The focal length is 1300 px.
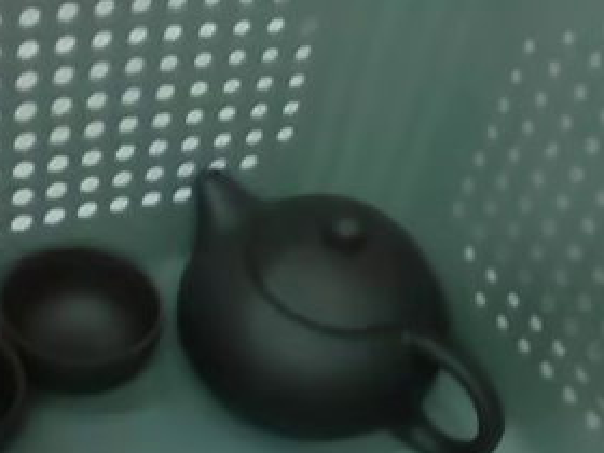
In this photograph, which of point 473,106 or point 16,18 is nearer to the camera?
point 16,18

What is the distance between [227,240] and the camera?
0.38 meters

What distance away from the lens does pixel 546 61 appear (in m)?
0.36

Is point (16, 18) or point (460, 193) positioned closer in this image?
point (16, 18)

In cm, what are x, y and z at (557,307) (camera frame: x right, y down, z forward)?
(7.5, 2.4, 38.0)

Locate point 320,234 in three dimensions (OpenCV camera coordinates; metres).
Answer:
(0.005, 0.002, 0.378)

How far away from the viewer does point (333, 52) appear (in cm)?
39.4

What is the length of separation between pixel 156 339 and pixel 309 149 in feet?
0.27

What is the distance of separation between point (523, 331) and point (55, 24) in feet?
0.54

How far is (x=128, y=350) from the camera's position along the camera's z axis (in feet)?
1.23

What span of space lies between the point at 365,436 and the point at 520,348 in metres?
0.06

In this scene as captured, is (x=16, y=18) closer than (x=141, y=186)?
Yes

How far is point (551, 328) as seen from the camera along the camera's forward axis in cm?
38.5

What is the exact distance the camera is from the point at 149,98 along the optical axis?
0.38 m

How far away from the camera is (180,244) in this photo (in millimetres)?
423

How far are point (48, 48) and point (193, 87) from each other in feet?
0.16

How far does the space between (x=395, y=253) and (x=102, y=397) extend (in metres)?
0.10

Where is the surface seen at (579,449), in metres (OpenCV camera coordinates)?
(0.082, 0.066, 0.384)

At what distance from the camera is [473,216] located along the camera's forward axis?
40.4 cm

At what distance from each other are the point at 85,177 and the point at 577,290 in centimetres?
14.6

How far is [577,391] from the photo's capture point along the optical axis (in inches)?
15.00
